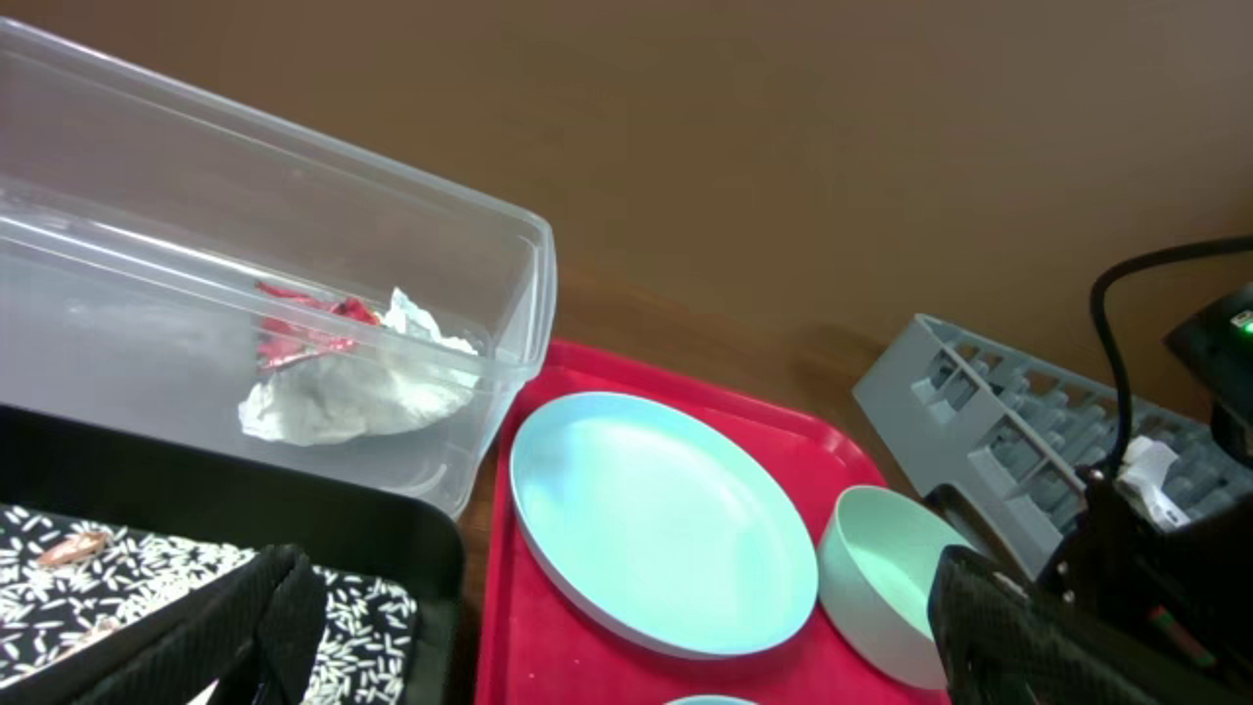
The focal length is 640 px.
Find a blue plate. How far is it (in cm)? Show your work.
Position in the image: (662, 527)
Endpoints: (519, 434), (804, 624)
Apparent span = sqrt((804 - 519)**2 + (624 - 434)**2) = 343 px
Physical span ~ 18.0 cm
Depth = focal length * physical span / apparent span = 640 * 18.0 / 343 = 33.6 cm
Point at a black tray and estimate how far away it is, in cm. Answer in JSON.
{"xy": [85, 470], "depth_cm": 23.4}
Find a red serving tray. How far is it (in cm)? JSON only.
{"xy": [555, 658], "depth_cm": 27.0}
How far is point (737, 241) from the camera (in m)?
0.629
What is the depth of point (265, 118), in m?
0.357
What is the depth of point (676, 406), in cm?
48.4
